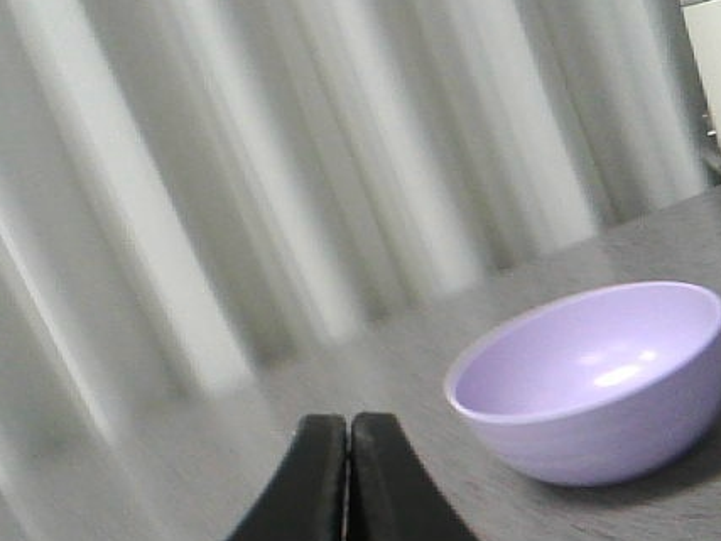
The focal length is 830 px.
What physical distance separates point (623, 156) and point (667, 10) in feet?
0.46

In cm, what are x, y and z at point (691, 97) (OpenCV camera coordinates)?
(30.0, -15.7, 77.2)

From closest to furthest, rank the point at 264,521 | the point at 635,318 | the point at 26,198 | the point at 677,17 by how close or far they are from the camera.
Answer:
the point at 264,521, the point at 635,318, the point at 677,17, the point at 26,198

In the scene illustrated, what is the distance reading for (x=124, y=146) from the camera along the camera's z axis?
77.7cm

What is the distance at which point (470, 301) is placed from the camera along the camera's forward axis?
0.76m

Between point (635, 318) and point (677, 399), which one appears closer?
point (677, 399)

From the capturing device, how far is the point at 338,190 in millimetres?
815

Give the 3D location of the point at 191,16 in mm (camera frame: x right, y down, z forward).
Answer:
(-150, -226, 746)

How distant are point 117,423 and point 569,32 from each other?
584 millimetres

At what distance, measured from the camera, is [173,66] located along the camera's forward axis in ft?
2.58

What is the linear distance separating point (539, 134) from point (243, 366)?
36.1 cm

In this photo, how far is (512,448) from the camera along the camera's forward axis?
0.38 metres

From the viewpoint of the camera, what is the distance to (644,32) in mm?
765

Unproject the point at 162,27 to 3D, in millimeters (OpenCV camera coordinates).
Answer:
(-181, -223, 773)

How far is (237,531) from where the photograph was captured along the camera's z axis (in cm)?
8.6

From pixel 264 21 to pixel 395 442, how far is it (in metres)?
0.71

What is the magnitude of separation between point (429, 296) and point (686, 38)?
1.073ft

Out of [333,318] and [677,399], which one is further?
[333,318]

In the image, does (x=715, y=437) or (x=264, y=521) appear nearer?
(x=264, y=521)

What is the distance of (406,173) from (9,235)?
1.249 feet

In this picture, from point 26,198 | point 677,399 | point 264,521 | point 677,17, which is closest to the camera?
point 264,521

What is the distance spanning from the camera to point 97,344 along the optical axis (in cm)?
84.6

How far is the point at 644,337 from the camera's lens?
444 millimetres
